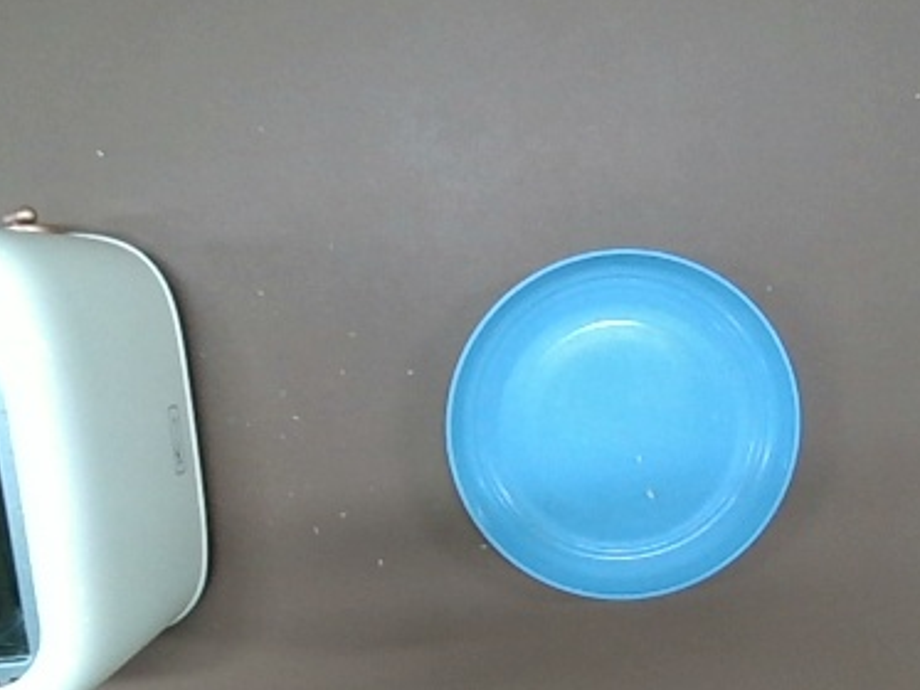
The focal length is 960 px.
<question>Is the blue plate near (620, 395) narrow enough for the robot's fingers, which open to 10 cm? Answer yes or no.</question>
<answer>no</answer>
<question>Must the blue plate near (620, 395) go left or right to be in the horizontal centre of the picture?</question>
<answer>left</answer>
